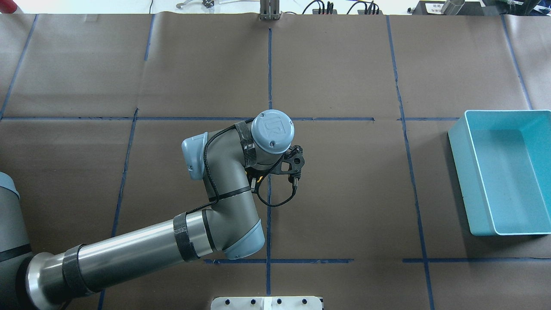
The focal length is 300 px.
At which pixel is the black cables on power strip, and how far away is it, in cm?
(374, 9), 113.2 cm
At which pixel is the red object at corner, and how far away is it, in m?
(6, 6), 1.141 m
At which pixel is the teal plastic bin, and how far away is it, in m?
(502, 158), 0.855 m
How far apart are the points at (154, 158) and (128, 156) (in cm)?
7.4
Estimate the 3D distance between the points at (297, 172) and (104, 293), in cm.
54.8
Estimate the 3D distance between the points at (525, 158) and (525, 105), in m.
0.185
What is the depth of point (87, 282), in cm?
45.3
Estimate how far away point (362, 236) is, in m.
0.784
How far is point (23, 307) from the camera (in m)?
0.430
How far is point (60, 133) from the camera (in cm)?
87.3
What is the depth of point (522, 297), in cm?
73.4
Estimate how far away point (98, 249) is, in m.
0.471
